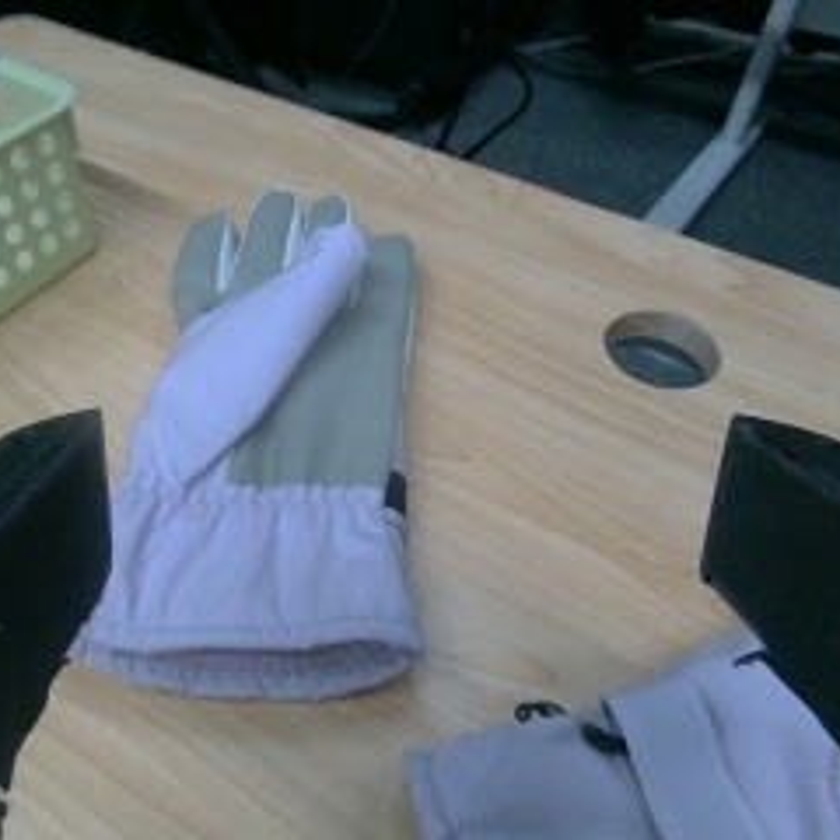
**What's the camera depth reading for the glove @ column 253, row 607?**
23.0 cm

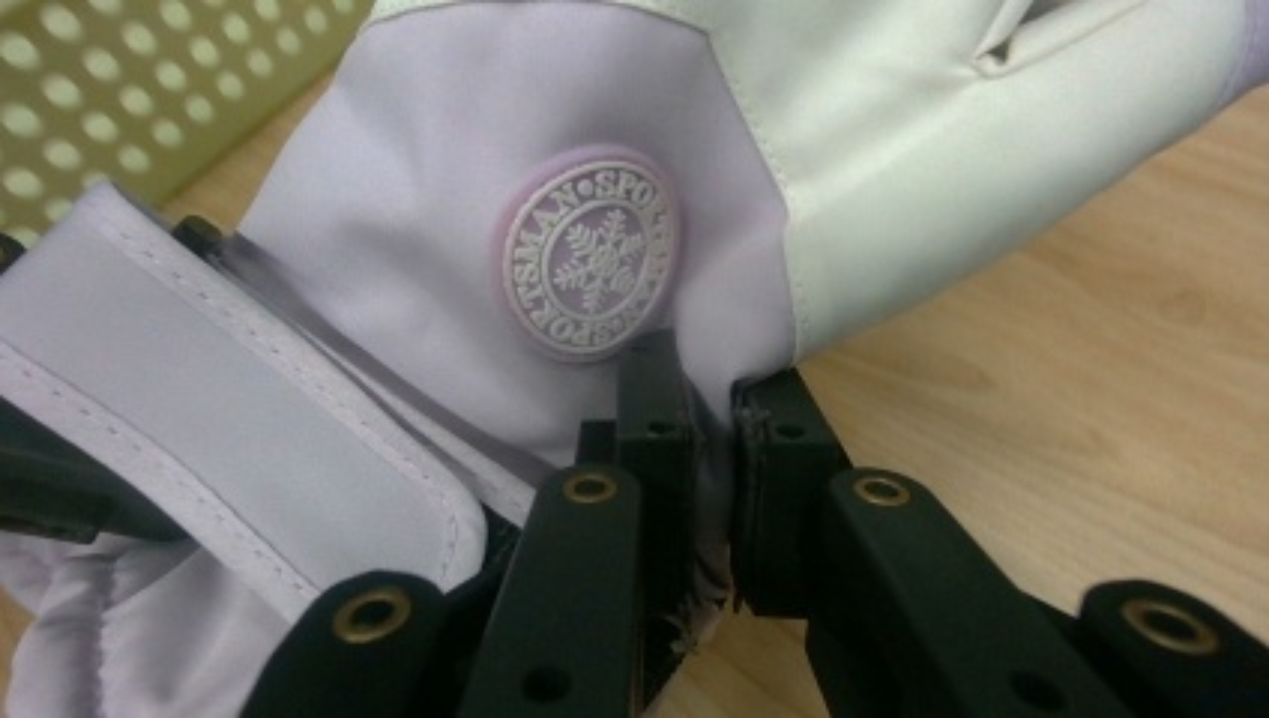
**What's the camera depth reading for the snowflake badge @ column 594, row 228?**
8.8 cm

